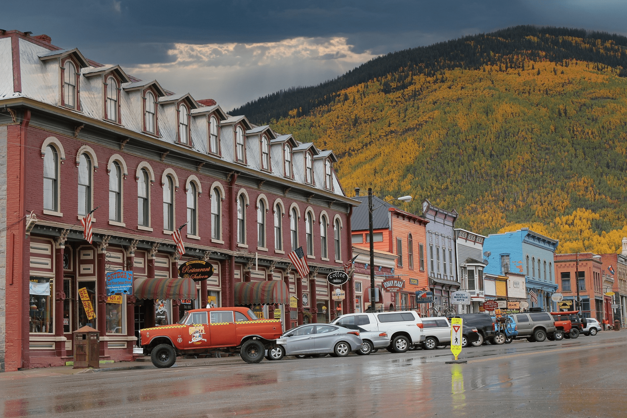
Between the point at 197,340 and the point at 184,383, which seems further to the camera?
the point at 197,340

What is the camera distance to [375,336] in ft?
114

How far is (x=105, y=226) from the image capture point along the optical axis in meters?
30.8

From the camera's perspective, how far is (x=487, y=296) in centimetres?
7400

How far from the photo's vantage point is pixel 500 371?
2102 centimetres

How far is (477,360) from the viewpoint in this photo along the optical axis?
26203mm

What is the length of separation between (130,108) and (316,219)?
53.9 ft

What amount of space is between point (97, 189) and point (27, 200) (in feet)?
12.1

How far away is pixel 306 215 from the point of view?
150ft

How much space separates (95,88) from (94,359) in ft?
33.4

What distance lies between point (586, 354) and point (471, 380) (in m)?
12.6

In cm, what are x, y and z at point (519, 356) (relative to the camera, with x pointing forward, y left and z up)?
(2852, -711, -507)

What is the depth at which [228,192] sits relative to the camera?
39.0m

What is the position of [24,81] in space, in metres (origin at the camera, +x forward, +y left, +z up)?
(28.11, 9.82, 4.33)

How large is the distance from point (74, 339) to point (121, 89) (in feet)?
33.8

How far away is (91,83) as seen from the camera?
101ft

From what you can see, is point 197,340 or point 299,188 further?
point 299,188

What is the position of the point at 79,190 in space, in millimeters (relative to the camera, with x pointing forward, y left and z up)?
(29922, 8472, 679)

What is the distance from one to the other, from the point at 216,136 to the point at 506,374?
2170 cm

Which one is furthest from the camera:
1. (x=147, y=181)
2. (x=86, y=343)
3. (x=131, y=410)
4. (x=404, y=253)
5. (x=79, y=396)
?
(x=404, y=253)

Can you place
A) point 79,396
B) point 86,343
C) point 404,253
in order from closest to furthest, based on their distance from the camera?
point 79,396, point 86,343, point 404,253

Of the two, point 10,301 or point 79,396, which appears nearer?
point 79,396

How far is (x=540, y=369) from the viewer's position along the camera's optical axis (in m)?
21.3
